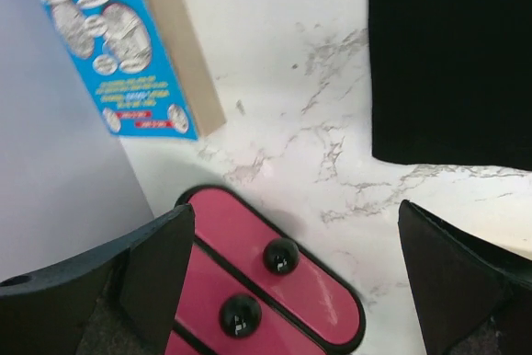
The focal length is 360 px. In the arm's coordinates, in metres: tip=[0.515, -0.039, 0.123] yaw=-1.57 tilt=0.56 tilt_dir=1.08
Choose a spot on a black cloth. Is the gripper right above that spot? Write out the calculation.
Black cloth: at (479, 27)
Where the gripper would land: (378, 108)
Offset right in the picture ≈ 0.045 m
Offset up in the picture ≈ 0.055 m
Picture right, in the arm's axes = (cos(yaw), sin(yaw)) = (cos(-1.57), sin(-1.57)) = (0.001, -1.000)
Picture up, in the arm's axes = (-sin(yaw), cos(yaw)) = (1.000, 0.001)
Move = offset right · picture right + offset up · picture up = 0.045 · (0.001, -1.000) + 0.055 · (1.000, 0.001) = (0.055, -0.045) m
Goal = tip + move = (0.515, -0.039) + (0.055, -0.045) = (0.570, -0.084) m
Length of the move = √(0.055² + (-0.045)²) = 0.071 m
Lined up (within 0.02 m)? 0.071 ≥ 0.02, so no
